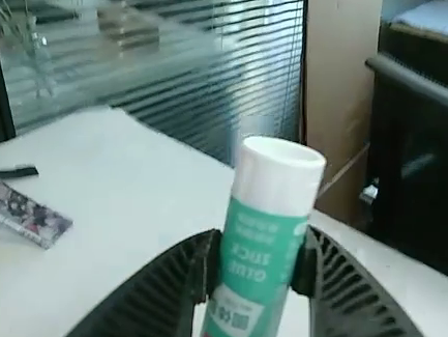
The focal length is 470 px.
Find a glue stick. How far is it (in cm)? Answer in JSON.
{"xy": [279, 171], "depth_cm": 12.1}
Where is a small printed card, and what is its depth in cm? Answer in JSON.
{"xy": [42, 225], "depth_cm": 52.6}
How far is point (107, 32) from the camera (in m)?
0.791
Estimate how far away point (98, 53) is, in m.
0.793
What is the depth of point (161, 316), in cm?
9.7
